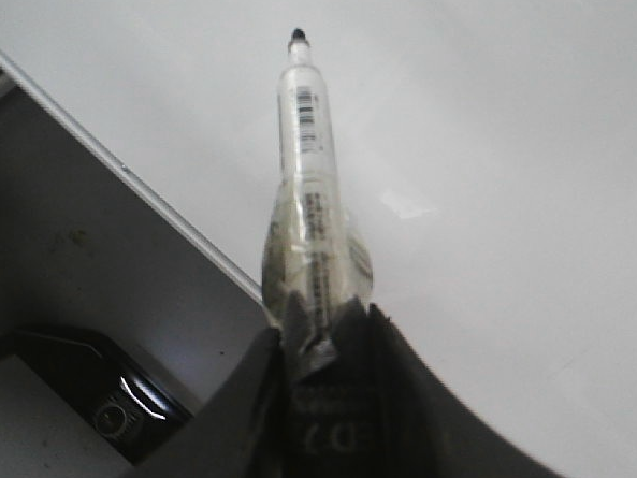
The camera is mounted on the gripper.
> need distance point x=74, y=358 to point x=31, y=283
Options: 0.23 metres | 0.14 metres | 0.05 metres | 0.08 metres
0.23 metres
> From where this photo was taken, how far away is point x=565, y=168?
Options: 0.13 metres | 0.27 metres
0.27 metres
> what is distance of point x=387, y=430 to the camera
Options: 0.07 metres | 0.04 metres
0.07 metres
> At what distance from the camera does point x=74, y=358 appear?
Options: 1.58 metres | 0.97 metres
0.97 metres
